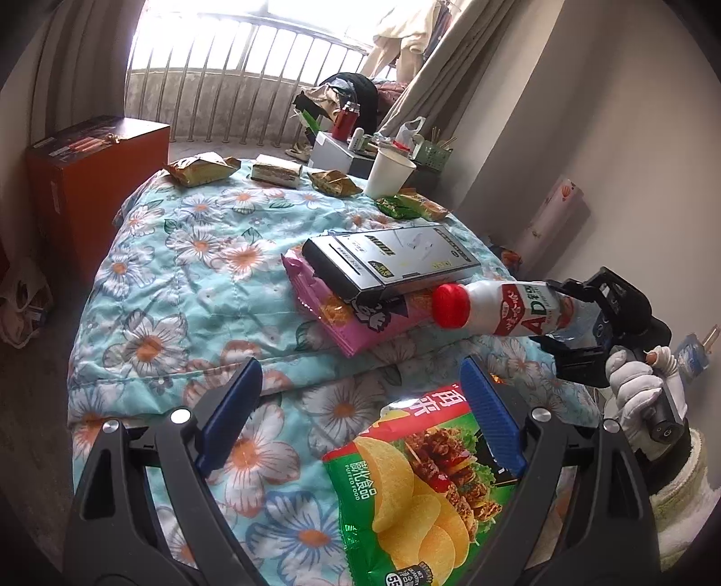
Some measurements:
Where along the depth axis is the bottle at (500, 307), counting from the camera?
Somewhere near 21.7 centimeters.
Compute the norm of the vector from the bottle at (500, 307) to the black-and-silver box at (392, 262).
It comes to 10.5 centimeters.
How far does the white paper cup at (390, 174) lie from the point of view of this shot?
That's 42.6 centimeters.
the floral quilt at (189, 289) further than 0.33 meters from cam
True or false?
false
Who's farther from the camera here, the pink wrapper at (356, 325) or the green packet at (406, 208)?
The green packet, it's more distant.
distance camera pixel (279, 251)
That's 25.5 centimeters.
